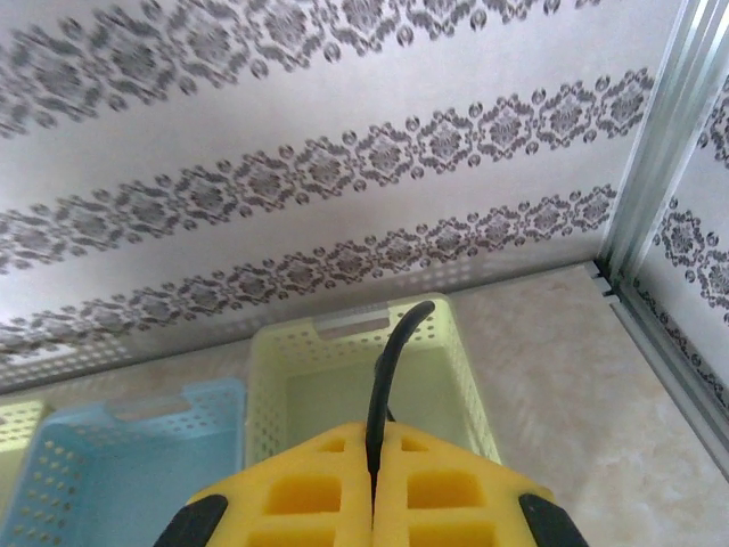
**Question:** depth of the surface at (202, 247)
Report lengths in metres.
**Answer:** 0.481 metres

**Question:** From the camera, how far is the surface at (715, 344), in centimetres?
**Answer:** 46.3 centimetres

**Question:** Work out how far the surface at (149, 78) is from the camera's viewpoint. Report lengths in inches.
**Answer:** 13.7 inches

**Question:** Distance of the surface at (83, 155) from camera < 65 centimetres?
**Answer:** Yes

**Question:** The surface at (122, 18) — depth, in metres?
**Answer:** 0.317 metres

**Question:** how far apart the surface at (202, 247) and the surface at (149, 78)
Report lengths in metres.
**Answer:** 0.182 metres

